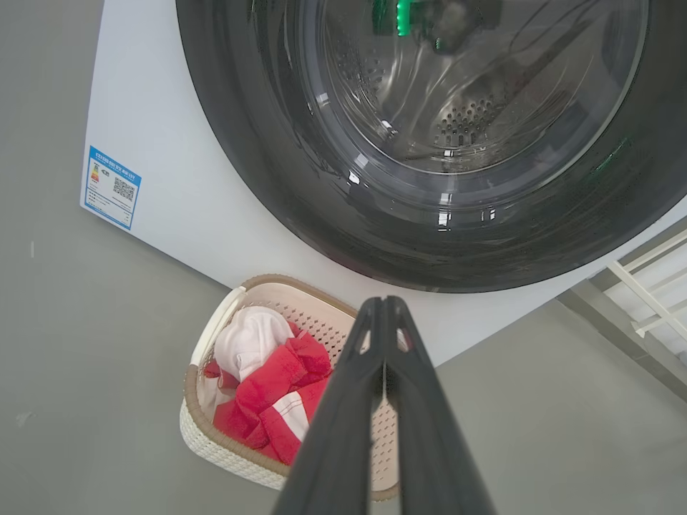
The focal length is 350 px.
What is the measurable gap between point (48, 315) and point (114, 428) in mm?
163

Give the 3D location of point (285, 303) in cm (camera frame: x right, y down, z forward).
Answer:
(-8.7, 7.0, 54.0)

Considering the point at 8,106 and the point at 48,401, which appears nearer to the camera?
the point at 48,401

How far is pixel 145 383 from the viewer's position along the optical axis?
1.555 feet

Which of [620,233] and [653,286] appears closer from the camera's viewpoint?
[620,233]

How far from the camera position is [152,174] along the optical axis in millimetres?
488

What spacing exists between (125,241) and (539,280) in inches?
23.33

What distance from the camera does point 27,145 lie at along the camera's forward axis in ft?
1.84

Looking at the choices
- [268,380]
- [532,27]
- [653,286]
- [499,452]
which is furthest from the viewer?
[653,286]

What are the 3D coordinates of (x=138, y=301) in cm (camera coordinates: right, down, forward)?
(-29.3, 6.4, 53.0)

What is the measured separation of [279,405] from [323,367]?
3.05 inches

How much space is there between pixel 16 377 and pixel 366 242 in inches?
16.69

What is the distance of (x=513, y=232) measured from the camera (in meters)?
0.41

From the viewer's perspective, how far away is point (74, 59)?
2.303 ft

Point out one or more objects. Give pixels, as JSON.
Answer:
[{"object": "grey kerb", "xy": [655, 361]}]

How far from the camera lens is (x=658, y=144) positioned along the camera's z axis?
30.5 cm

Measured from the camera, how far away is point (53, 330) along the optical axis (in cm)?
45.1

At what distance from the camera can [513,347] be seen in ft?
3.55
